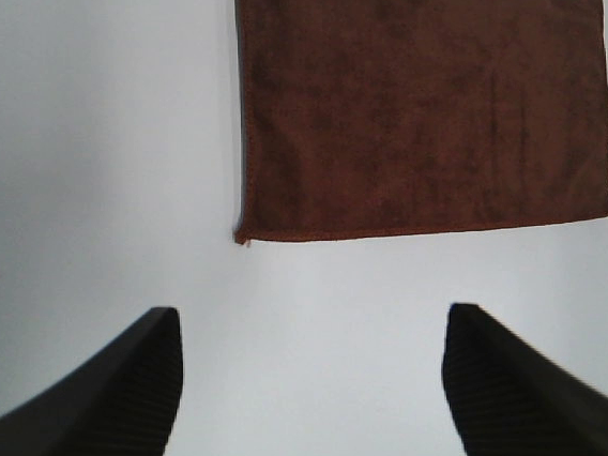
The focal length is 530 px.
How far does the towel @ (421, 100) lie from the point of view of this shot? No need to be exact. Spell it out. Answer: thirty-two centimetres
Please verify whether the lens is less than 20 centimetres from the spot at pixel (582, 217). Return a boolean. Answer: false
